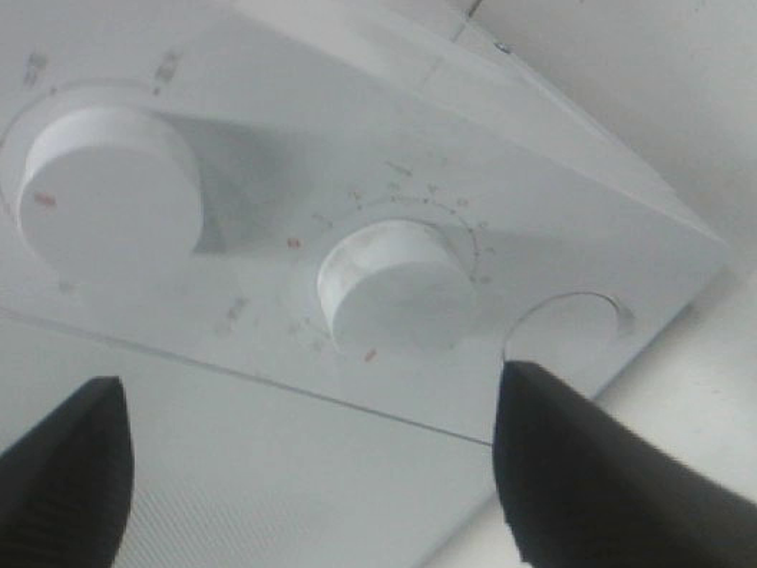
From the current fingertip position, the top knob near <111, 197> is reached by moving 3.7 cm to the left, 2.8 cm up and 3.7 cm forward.
The gap from the gripper tips to the round button near <571, 333> is around 11.4 cm.
